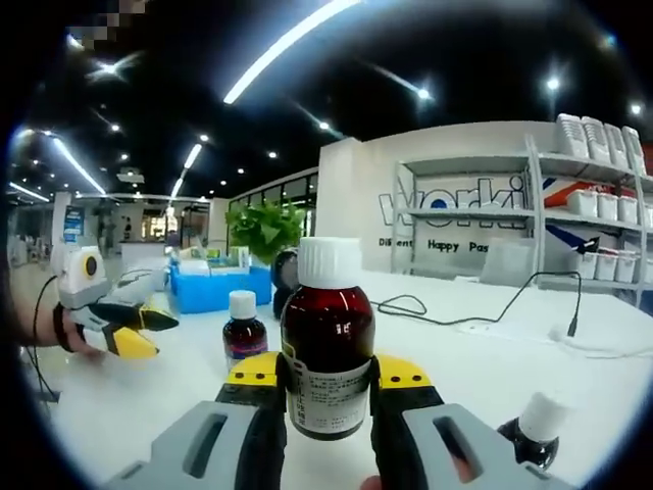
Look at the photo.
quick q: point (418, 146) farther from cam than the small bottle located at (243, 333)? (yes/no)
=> yes
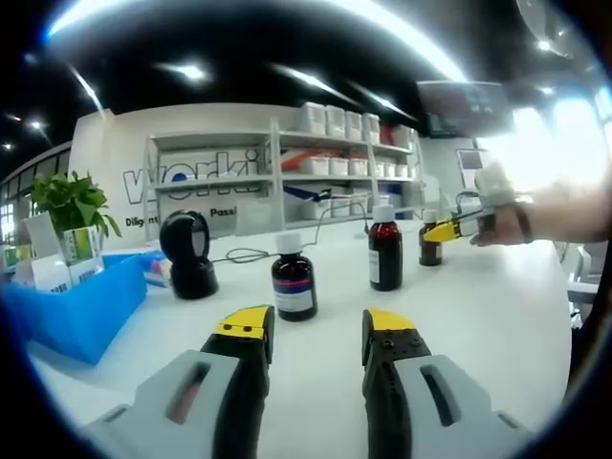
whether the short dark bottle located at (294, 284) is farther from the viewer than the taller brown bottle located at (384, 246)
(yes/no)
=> no
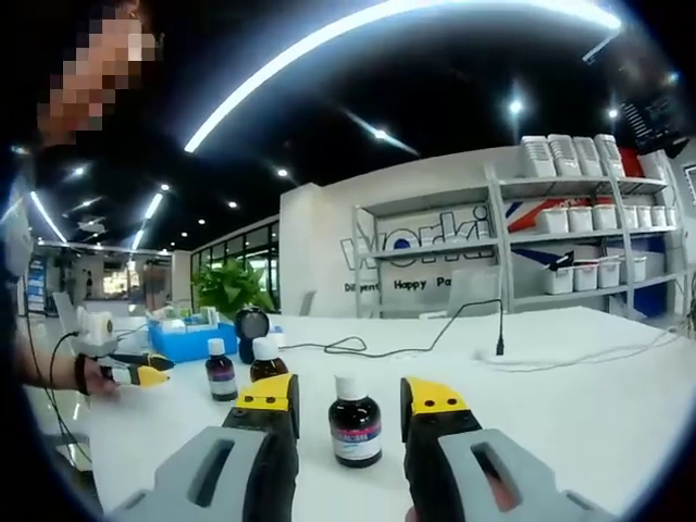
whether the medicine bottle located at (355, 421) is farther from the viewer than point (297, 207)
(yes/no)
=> no
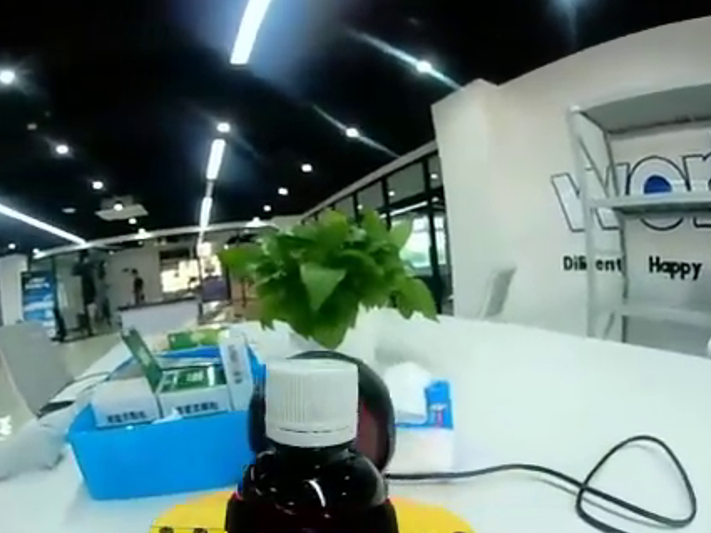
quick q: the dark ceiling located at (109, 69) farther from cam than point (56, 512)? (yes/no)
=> yes
